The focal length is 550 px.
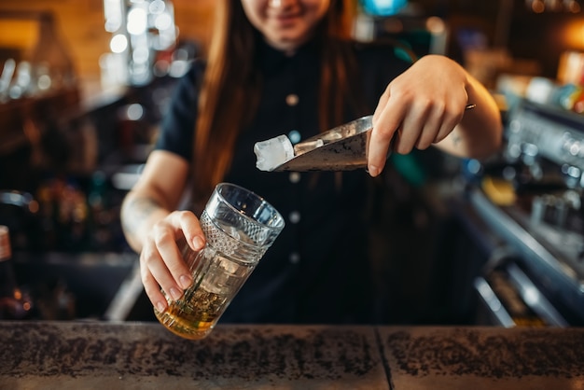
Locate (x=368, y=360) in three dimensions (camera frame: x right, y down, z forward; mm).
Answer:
(116, 253, 845)

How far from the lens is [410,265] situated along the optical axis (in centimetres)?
392

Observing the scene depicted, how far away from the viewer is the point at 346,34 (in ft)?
4.93

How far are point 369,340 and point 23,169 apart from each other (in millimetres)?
2152

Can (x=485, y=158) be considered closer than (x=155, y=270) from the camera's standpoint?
No

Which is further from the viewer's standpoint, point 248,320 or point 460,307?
point 460,307

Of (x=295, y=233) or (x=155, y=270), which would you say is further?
(x=295, y=233)

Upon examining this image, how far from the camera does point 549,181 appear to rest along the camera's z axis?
219 cm

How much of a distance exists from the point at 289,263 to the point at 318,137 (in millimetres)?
734

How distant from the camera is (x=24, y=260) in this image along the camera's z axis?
1.99 m

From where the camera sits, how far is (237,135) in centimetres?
142

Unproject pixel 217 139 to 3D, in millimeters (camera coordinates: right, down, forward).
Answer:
(-188, -141, 1402)

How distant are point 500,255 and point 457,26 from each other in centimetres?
321

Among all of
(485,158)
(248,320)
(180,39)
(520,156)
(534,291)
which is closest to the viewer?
(485,158)

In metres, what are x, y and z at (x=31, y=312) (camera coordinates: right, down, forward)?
(-0.61, 0.27, 1.29)

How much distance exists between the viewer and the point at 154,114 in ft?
17.5

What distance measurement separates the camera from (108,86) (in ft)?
16.0

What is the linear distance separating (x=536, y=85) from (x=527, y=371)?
1.83 meters

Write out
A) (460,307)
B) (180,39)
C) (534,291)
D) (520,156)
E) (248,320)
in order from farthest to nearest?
1. (180,39)
2. (460,307)
3. (520,156)
4. (534,291)
5. (248,320)

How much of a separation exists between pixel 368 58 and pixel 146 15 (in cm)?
739

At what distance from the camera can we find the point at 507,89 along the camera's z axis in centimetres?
285

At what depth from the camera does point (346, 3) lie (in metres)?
1.46

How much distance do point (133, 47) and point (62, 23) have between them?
1.03 meters
